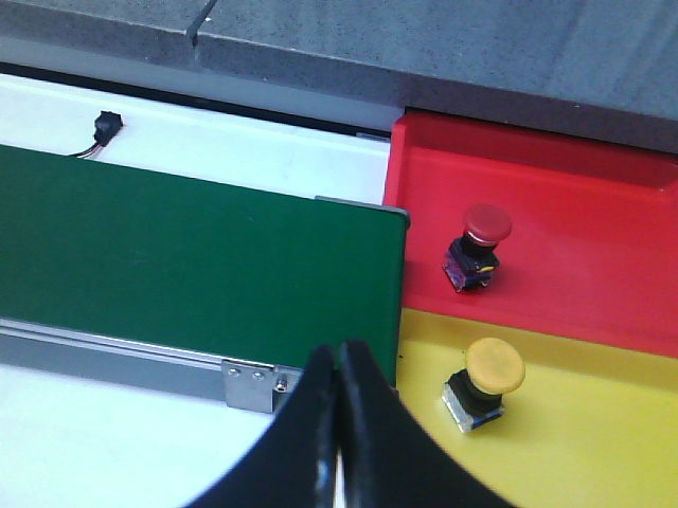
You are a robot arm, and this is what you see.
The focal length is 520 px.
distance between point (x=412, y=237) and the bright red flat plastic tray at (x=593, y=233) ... 7.3 inches
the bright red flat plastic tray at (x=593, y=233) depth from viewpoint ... 20.6 inches
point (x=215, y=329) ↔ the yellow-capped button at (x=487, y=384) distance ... 7.0 inches
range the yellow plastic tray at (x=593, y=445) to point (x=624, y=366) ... 2.7 inches
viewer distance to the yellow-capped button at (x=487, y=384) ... 13.0 inches
